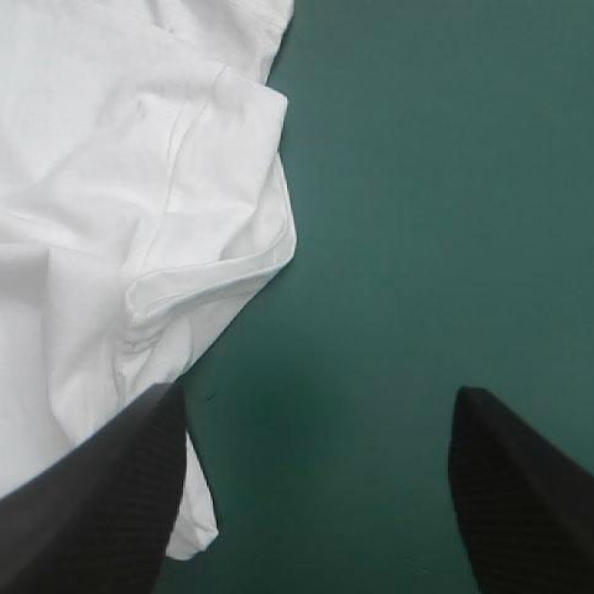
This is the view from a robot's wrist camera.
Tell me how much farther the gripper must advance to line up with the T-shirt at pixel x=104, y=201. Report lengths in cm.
around 20.5 centimetres
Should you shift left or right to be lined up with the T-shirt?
left
